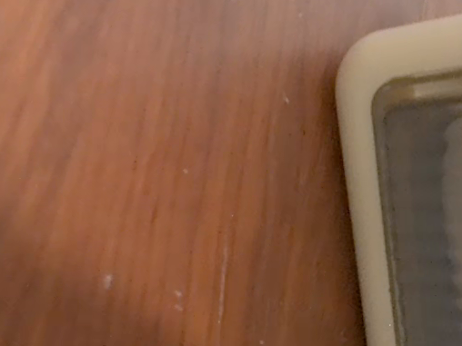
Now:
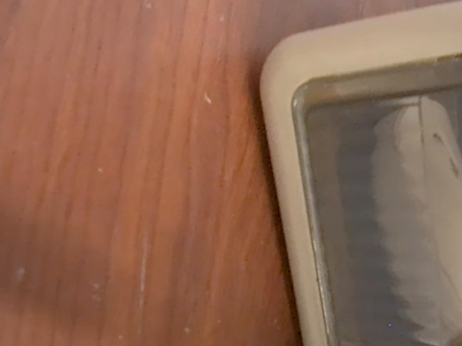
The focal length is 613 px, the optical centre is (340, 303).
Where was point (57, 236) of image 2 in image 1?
[143, 241]
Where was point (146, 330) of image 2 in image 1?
[225, 342]
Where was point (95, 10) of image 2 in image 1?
[184, 1]
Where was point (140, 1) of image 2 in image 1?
out of view
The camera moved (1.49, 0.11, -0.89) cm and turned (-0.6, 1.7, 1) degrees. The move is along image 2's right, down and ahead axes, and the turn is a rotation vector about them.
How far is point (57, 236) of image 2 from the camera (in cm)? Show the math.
In image 1: (143, 241)
Lens distortion: small
Corrected for the turn = (143, 241) rotated by (0.6, -1.7, -1) degrees = (121, 237)
Parallax in x = 121 - 57 = 64 px
Pixels from centre = 121 - 340 = -219 px
Depth = (focal length * move right - pixels from centre * move ahead) / parallax = (613 * 1.49 - (-219) * (-0.89)) / 64 = (913.37 - 194.91) / 64 = 718.46 / 64 = 11.2 cm
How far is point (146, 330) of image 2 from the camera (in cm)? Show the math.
In image 1: (225, 342)
Lens distortion: small
Corrected for the turn = (225, 342) rotated by (0.6, -1.7, -1) degrees = (207, 338)
Parallax in x = 207 - 146 = 61 px
Pixels from centre = 207 - 340 = -133 px
Depth = (focal length * move right - pixels from centre * move ahead) / parallax = (613 * 1.49 - (-133) * (-0.89)) / 61 = (913.37 - 118.37) / 61 = 795 / 61 = 13.0 cm
